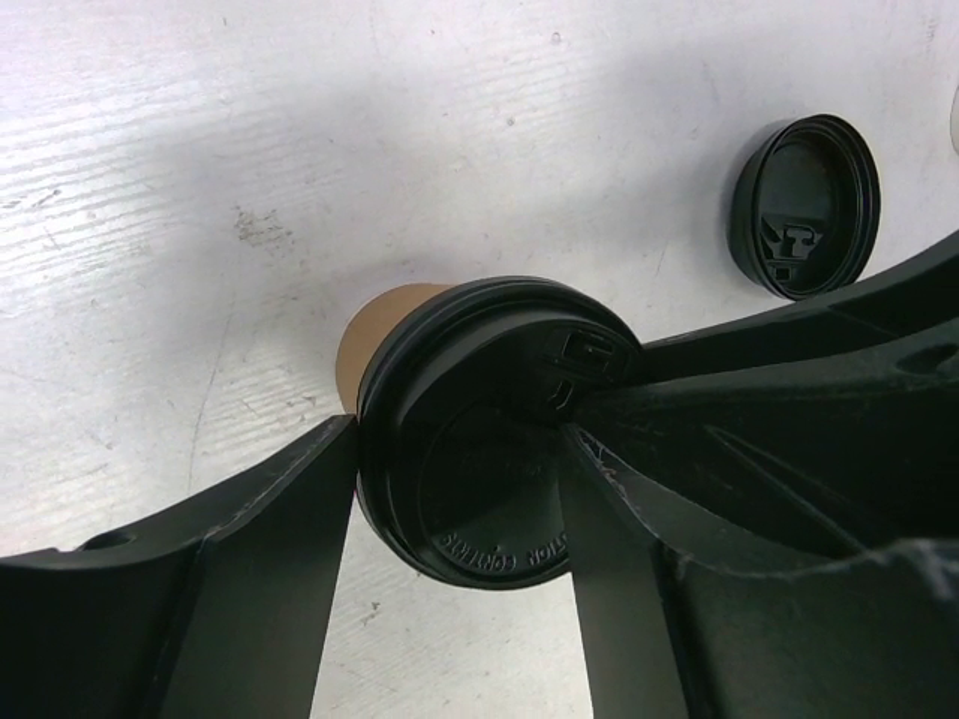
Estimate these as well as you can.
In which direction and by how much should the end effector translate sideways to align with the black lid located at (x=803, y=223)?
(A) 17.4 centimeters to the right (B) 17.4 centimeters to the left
(A) 17.4 centimeters to the right
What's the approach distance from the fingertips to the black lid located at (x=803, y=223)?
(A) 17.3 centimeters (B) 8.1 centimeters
(A) 17.3 centimeters
